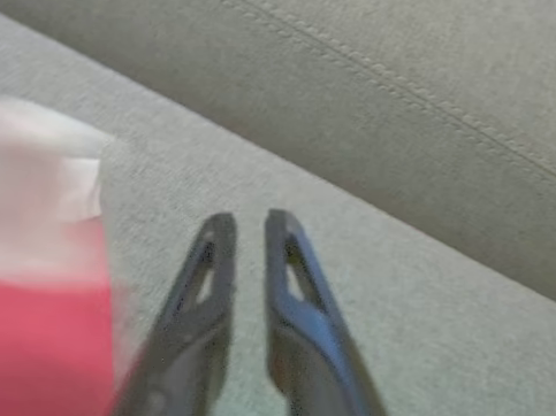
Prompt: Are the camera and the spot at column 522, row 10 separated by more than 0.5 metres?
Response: no

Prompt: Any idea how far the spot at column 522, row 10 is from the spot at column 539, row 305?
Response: 0.181 metres

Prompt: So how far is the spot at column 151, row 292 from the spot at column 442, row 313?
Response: 0.102 metres

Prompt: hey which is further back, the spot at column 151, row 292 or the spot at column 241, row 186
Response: the spot at column 241, row 186

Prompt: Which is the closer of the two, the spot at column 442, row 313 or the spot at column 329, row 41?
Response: the spot at column 442, row 313

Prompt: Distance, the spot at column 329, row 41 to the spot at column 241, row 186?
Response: 0.130 metres

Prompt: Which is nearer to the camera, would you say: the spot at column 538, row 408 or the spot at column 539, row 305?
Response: the spot at column 538, row 408

